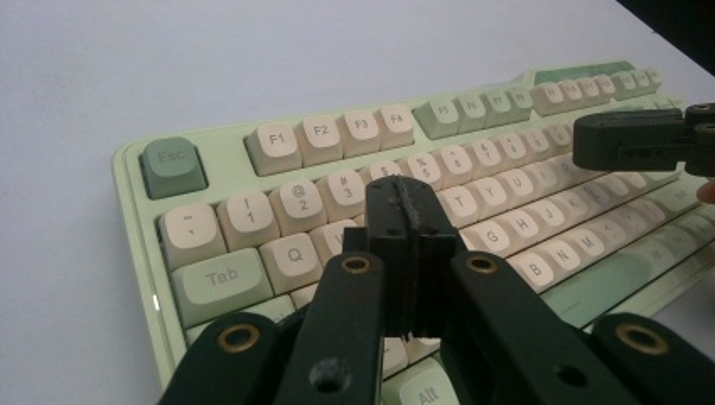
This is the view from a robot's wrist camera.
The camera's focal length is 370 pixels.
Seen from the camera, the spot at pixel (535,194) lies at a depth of 0.174 m.
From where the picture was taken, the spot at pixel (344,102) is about 0.222 m away.
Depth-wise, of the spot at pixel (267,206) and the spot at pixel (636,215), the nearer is the spot at pixel (267,206).
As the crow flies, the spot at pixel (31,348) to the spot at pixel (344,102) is 0.180 m.
